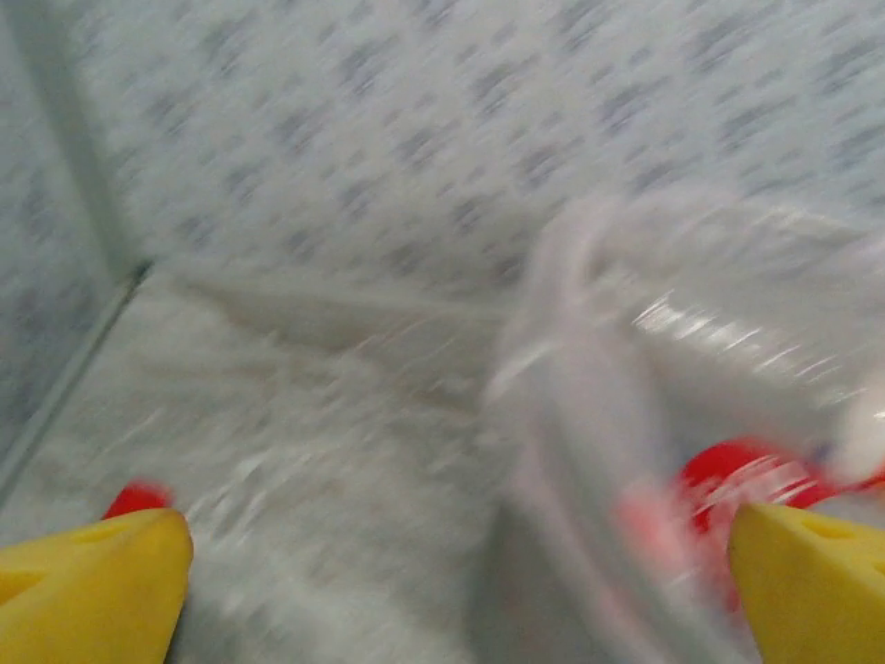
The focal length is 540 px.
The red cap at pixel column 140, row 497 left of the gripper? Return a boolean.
true
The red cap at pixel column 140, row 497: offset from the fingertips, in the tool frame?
left: 0.230 meters, down: 0.206 meters and forward: 0.231 meters
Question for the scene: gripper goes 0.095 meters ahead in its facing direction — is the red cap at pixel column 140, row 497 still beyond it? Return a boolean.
true
